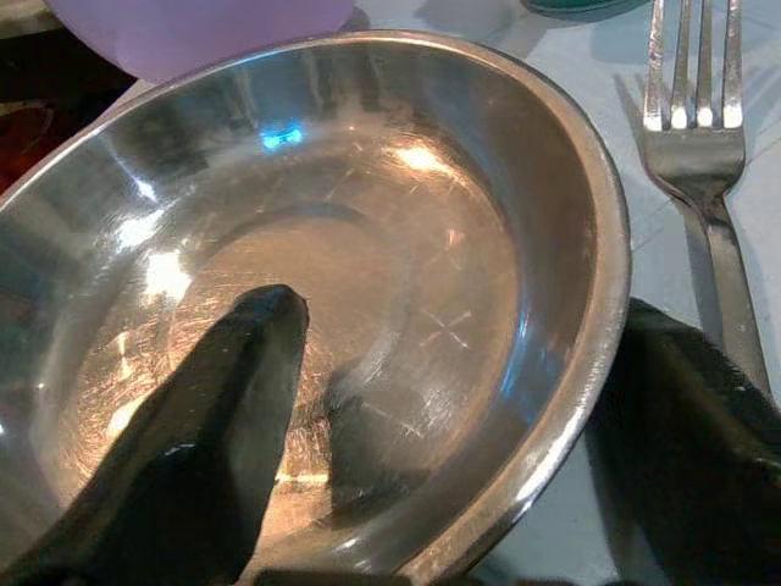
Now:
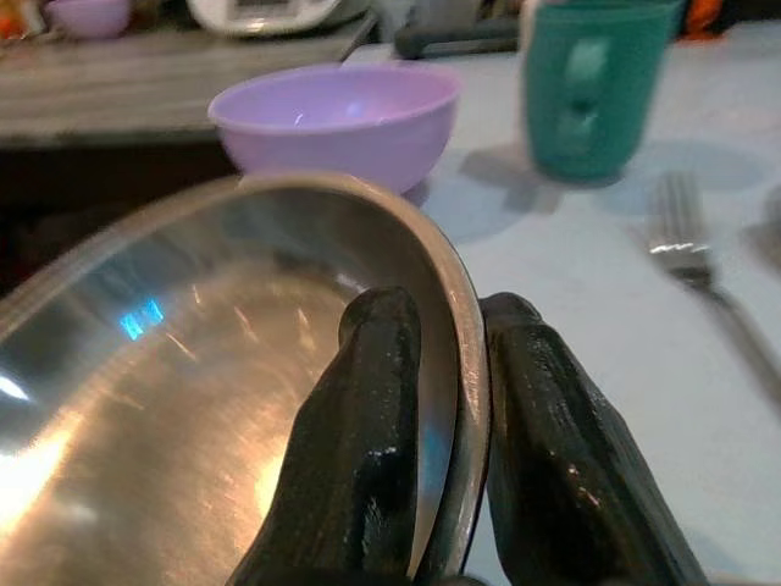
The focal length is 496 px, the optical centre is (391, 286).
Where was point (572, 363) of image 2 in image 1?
on the gripper
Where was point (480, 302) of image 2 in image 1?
on the gripper
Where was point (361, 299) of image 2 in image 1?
on the gripper
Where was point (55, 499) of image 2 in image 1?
out of view
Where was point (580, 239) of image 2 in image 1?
hidden
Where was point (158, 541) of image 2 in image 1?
out of view
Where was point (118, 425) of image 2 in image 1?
out of view
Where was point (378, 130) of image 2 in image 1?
out of view
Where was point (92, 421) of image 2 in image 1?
out of view
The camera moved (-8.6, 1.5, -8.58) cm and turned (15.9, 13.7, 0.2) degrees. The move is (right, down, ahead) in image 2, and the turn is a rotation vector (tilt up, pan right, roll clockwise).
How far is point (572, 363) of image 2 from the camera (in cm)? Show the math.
In image 1: it moves with the camera, so can't triangulate
Depth by eye ≈ 7.2 cm
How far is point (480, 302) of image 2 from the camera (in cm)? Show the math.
In image 1: it moves with the camera, so can't triangulate
Depth by eye ≈ 9.4 cm
